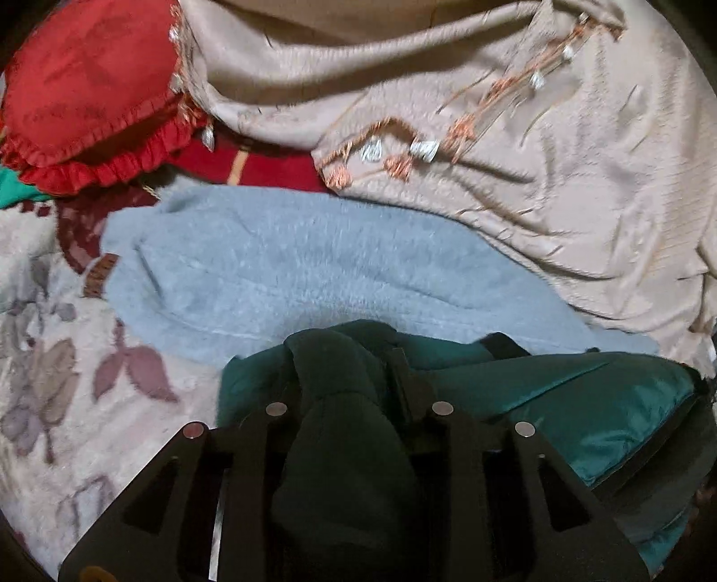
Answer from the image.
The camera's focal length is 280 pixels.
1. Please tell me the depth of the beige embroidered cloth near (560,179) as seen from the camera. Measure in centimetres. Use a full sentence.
The beige embroidered cloth near (560,179) appears at a camera distance of 24.8 centimetres.
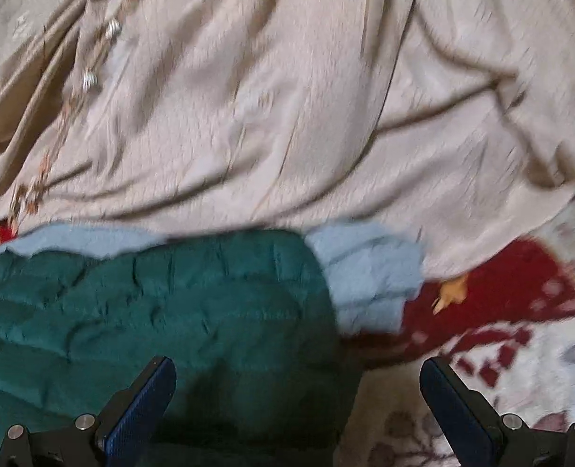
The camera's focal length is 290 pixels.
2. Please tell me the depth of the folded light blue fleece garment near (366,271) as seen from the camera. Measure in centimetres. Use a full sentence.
The folded light blue fleece garment near (366,271) appears at a camera distance of 26.8 centimetres.
